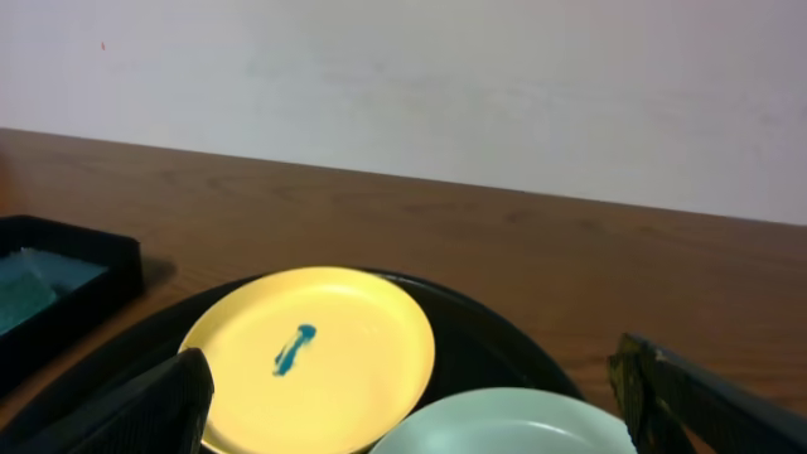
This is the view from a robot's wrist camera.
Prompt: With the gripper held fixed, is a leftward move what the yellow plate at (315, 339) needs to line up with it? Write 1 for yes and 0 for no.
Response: 0

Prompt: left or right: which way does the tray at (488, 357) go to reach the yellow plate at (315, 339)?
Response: Left.

